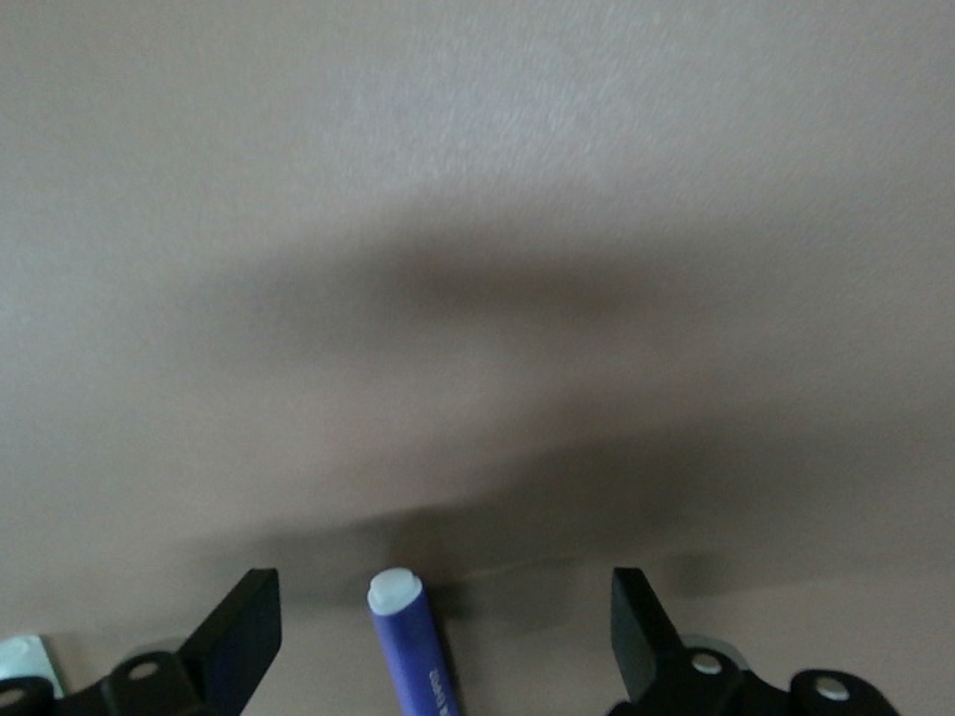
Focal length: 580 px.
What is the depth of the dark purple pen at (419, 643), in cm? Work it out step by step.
Actual size ≈ 1.6 cm
Edge pixels: (384, 655), (441, 636)
Size in the image = √((441 - 384)² + (655 - 636)²) = 60 px
Distance = focal length × actual size / size in the image = 580 × 1.6 / 60 = 15.5 cm
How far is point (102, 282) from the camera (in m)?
0.14
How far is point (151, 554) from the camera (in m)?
0.17
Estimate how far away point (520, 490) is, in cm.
15.1
